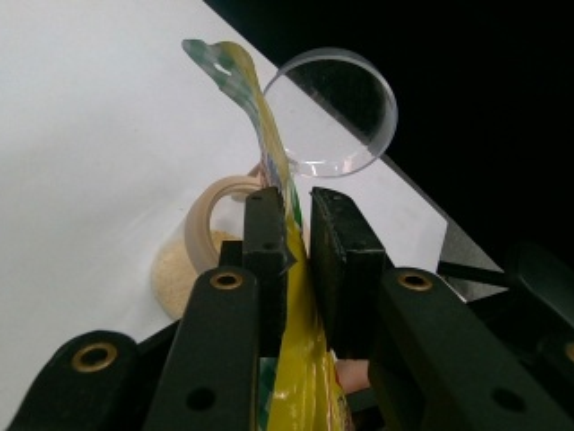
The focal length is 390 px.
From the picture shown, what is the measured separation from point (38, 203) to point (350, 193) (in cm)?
30.4

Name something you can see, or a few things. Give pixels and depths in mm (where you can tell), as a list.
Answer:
- thin yellow film (305, 358)
- light round disc (173, 279): 281 mm

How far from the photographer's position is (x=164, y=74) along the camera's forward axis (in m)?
0.372

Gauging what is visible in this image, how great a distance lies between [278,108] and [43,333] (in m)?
0.198

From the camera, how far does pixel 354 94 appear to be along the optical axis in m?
0.223

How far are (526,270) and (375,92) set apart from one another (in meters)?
0.323

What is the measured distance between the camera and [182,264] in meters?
0.290

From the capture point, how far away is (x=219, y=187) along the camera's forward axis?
0.233 meters

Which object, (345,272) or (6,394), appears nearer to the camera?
(345,272)

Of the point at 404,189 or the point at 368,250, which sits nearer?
the point at 368,250

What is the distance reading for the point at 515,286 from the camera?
1.390ft

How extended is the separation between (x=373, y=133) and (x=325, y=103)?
0.034 metres

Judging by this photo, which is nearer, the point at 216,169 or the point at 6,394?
the point at 6,394

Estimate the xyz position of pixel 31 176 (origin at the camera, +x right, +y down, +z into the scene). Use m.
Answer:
(-0.182, -0.028, 0.263)

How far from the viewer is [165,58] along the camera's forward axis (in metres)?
0.383

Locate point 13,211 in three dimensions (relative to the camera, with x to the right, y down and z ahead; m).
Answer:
(-0.184, -0.003, 0.247)

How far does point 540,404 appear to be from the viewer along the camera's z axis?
51 mm

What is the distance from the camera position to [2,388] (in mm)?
205
